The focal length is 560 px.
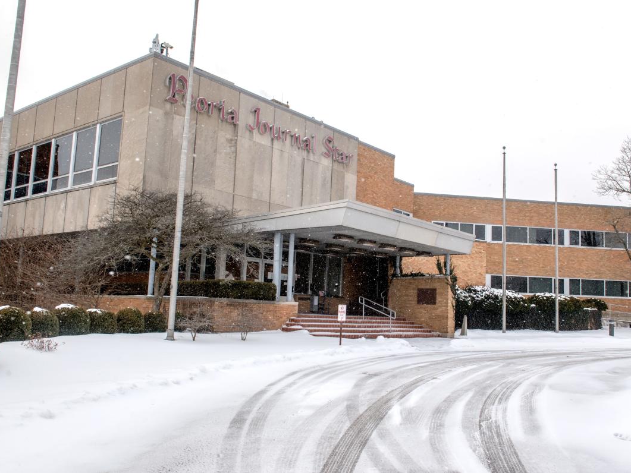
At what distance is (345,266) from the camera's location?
93.8 feet

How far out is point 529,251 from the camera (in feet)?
132

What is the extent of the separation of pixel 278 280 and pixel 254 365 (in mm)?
8388

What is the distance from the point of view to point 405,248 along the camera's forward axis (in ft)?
79.7

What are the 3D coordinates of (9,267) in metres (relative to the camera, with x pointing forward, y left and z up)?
(22.68, 12.10, -1.21)

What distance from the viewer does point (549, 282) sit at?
40199mm

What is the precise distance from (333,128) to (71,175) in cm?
1260

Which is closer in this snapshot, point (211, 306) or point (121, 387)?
point (121, 387)

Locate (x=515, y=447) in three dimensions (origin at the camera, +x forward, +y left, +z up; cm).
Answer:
(596, -215, -227)

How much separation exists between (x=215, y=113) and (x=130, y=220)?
26.5 ft

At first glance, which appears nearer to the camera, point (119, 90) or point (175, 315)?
point (175, 315)

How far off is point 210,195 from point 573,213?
2980 cm

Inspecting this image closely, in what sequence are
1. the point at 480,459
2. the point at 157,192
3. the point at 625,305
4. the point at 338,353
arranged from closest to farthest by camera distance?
the point at 480,459 < the point at 338,353 < the point at 157,192 < the point at 625,305

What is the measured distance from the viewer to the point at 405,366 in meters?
13.2

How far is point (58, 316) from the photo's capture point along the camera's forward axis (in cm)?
1416

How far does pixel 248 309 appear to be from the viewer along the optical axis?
19.1 metres

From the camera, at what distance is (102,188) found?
22188mm

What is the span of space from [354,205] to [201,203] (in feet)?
17.1

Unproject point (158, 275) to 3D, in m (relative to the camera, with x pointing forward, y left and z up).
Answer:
(17.65, 4.87, -1.21)

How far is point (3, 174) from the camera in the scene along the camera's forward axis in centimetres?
1006

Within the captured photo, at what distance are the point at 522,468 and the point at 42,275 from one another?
2053 centimetres

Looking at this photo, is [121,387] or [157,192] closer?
[121,387]

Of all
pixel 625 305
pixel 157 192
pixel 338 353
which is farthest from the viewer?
pixel 625 305
